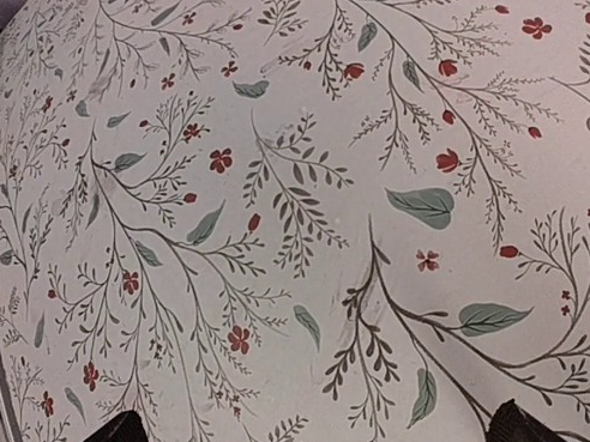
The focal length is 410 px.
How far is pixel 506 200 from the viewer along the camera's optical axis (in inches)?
6.70

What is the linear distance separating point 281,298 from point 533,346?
0.121 meters

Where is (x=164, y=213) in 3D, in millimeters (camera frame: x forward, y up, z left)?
(247, 5, 81)

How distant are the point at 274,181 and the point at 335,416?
125 mm

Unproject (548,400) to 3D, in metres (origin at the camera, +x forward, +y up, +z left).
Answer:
(0.139, -0.077, -0.108)

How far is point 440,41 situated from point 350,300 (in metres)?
0.150

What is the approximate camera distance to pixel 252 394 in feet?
0.633

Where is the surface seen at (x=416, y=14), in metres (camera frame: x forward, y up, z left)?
(0.215, 0.123, -0.071)

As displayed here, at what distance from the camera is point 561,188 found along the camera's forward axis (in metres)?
0.160

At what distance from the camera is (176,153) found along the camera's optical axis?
0.841 feet

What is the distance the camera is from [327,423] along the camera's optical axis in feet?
0.573

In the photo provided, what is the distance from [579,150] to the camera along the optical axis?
16.1 centimetres

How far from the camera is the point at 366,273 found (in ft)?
0.616

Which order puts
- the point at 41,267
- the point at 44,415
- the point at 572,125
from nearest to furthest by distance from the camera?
1. the point at 572,125
2. the point at 44,415
3. the point at 41,267

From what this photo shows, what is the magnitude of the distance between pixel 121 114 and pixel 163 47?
0.209ft

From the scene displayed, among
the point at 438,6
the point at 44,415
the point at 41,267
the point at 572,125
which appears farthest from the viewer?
the point at 41,267

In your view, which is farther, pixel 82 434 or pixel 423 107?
pixel 82 434

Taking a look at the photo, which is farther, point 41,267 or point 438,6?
point 41,267

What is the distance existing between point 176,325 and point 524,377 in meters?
0.182

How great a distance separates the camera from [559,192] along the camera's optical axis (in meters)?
0.161

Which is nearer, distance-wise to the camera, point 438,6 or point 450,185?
point 450,185

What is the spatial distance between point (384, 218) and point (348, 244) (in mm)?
21

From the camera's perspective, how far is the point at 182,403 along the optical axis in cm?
20.7
